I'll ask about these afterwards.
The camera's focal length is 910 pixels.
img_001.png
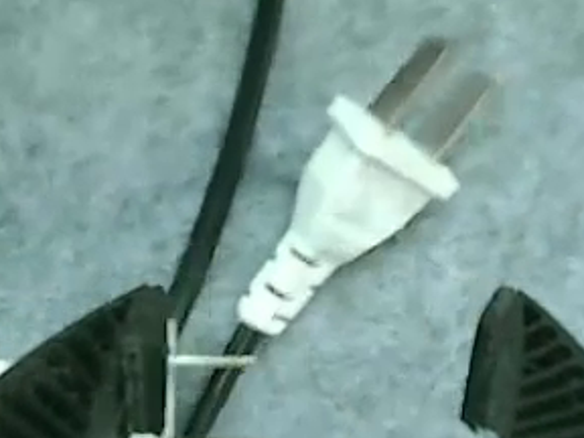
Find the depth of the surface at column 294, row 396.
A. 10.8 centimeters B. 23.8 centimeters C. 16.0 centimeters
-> C
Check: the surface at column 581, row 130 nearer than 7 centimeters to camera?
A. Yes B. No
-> B
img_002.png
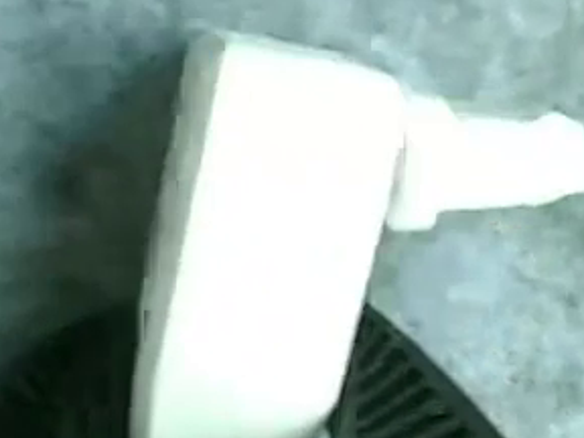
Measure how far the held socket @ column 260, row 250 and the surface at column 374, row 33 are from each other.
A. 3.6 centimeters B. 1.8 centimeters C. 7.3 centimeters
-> A
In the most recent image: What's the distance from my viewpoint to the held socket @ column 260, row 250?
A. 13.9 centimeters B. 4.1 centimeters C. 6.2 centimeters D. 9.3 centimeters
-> D
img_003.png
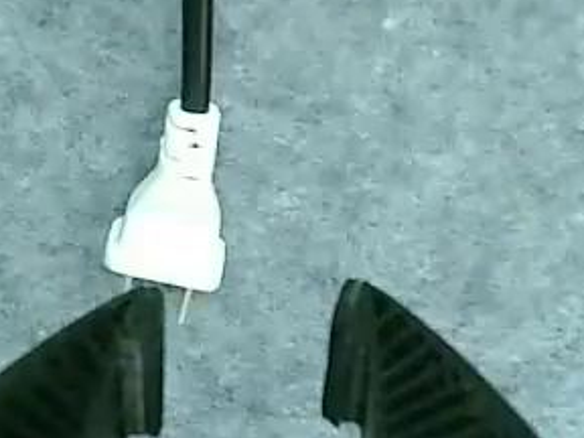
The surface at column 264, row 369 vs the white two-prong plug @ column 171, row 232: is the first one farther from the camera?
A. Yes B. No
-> A
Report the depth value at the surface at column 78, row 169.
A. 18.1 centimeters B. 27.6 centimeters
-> A
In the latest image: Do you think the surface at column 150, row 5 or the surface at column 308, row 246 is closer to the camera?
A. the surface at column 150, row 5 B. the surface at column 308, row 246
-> A
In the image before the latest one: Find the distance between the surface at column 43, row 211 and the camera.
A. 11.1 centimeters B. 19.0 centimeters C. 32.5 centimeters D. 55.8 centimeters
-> A
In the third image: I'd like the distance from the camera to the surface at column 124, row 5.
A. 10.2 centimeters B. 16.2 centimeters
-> B
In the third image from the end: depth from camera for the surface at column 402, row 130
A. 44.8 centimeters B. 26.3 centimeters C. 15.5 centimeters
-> C
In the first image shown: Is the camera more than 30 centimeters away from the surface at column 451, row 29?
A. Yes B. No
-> B
